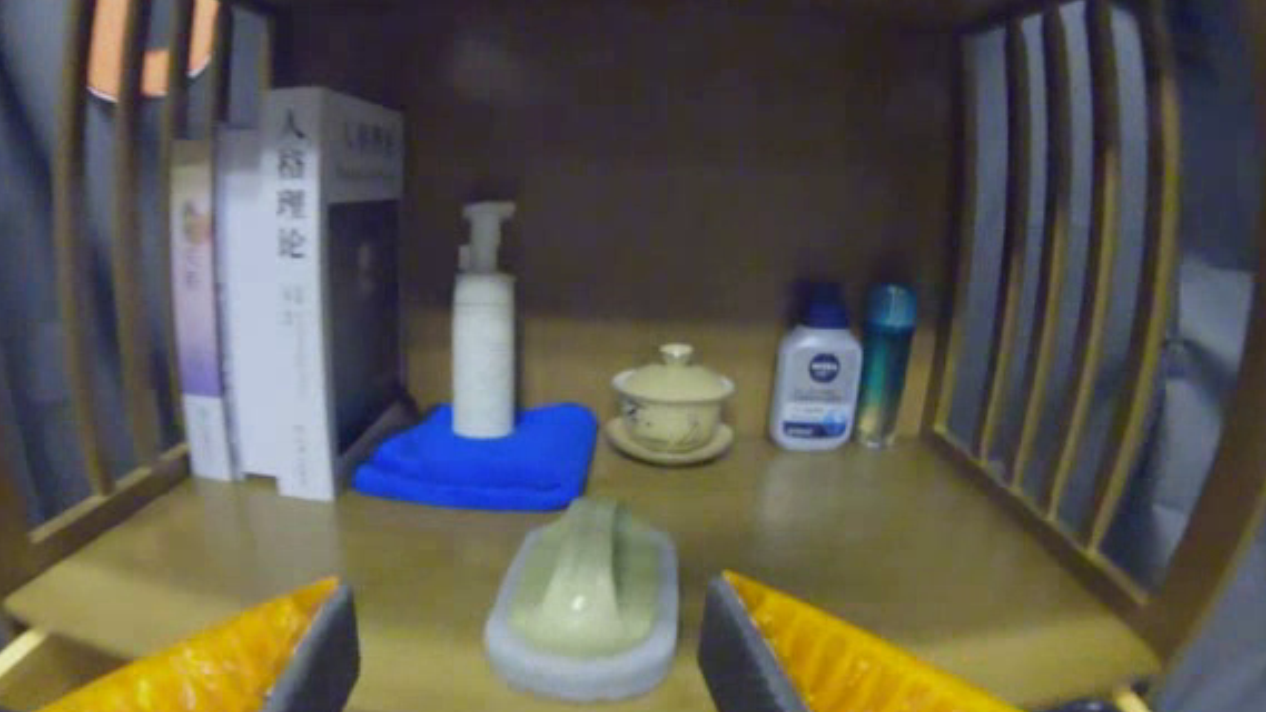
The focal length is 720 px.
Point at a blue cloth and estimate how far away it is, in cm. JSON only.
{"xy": [481, 457], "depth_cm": 42.8}
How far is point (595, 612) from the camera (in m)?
0.237
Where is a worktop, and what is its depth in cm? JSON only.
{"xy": [882, 568], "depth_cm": 31.8}
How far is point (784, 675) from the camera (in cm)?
10.1
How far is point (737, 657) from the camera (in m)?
0.118
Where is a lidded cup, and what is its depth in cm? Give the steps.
Pixel: (673, 401)
Edge pixels: (616, 401), (731, 406)
Apparent span = sqrt((731 - 616)^2 + (406 - 401)^2) = 115 px
True span: about 7.6 cm
Depth = focal length * true span / apparent span = 720 * 7.6 / 115 = 47.6 cm
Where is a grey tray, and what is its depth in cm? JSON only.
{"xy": [584, 601], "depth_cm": 24.0}
